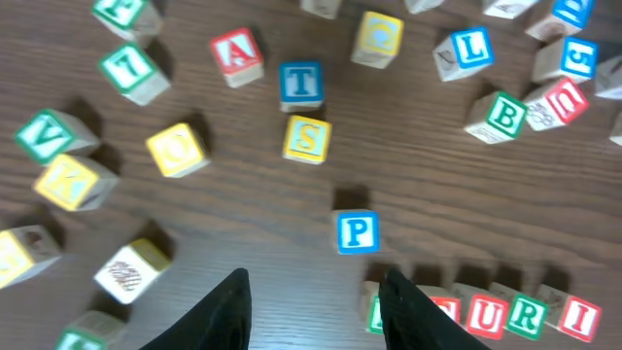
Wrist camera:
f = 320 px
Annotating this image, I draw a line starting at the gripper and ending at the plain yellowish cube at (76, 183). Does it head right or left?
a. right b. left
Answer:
b
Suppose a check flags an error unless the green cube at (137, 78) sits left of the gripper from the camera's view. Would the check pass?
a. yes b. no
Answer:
a
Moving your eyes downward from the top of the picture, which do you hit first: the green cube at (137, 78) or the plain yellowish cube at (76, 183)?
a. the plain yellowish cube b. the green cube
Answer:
b
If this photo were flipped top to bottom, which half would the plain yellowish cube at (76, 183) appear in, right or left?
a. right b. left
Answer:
b
